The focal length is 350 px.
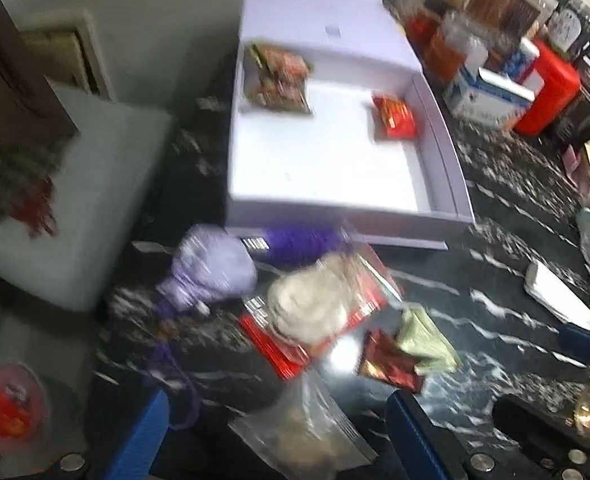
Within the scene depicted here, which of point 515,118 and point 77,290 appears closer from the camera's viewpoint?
point 515,118

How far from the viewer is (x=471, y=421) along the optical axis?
269mm

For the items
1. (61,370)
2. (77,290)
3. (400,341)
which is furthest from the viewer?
(61,370)

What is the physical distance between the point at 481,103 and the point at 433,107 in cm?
12.9

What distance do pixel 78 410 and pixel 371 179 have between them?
999mm

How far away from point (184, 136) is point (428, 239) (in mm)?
271

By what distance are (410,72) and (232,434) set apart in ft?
1.45

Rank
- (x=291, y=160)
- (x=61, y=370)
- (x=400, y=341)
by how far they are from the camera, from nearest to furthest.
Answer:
(x=400, y=341), (x=291, y=160), (x=61, y=370)

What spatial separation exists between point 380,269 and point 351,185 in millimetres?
94

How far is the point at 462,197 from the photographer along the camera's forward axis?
1.022 ft

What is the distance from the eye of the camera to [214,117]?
0.36 meters

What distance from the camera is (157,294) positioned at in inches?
10.66

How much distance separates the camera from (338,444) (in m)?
0.22

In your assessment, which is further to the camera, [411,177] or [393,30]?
[393,30]

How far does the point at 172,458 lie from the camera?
217 mm

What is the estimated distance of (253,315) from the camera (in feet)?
0.89

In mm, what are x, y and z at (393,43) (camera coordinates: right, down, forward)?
(132, -268, 400)

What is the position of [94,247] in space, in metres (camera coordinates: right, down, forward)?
(-0.371, 0.002, 0.568)

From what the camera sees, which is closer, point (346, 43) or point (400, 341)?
point (400, 341)

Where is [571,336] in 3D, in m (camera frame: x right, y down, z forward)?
(0.162, 0.046, 0.149)

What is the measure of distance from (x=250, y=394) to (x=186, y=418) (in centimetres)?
5.6

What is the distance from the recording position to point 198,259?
0.25m

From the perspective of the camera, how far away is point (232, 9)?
61.8 centimetres
